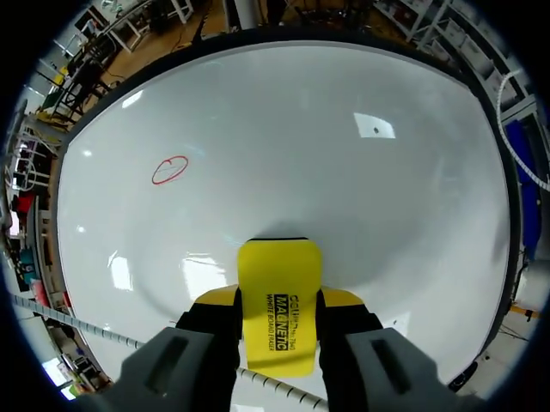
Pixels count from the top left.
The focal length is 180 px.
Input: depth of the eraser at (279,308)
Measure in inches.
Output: 3.6 in or so.
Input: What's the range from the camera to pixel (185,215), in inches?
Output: Roughly 5.2 in.
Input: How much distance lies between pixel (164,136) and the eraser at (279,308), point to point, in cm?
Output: They're about 17.6 cm apart.
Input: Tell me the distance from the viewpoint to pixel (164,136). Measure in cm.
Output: It's about 14.0 cm away.
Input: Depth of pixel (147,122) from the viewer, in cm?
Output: Around 14.4 cm.
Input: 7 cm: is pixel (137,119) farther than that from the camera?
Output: Yep
